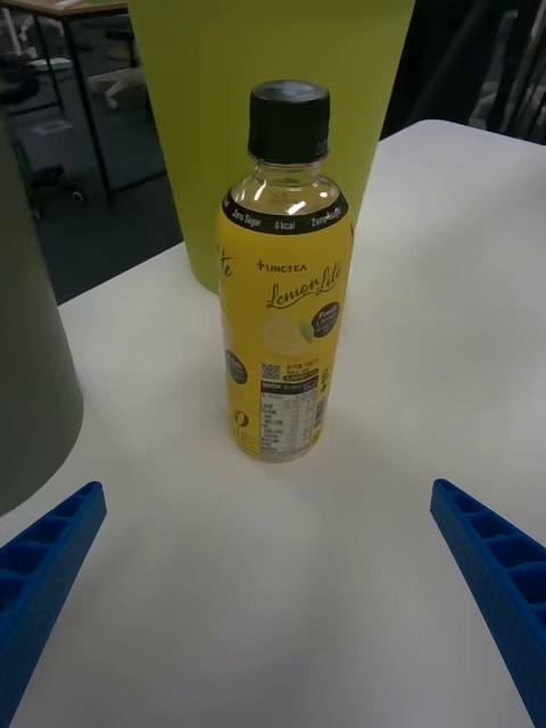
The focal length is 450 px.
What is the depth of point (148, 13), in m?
0.259
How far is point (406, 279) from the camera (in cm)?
43.6
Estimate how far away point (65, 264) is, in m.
1.686
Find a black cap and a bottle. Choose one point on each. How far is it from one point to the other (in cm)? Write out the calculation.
Black cap: at (281, 122), depth ≈ 15.8 cm
Bottle: at (284, 248), depth ≈ 17.7 cm
Gap across the image ≈ 4.0 cm
Depth gap = 17.7 - 15.8 = 1.9 cm
Straight-line distance = √(gap across the image² + depth gap²) = √(4.0² + 1.9²) = 4.4 cm
